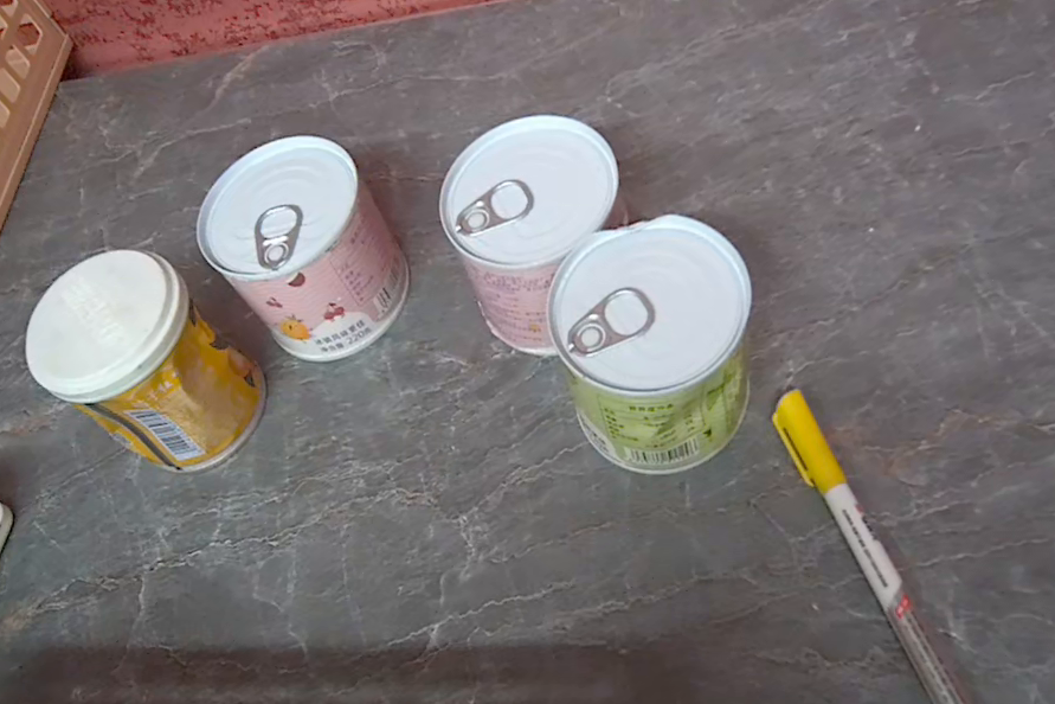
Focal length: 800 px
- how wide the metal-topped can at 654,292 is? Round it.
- Approx. 7 centimeters
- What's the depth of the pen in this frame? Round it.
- Approx. 32 centimeters
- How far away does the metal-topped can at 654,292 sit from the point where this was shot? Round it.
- Approx. 30 centimeters
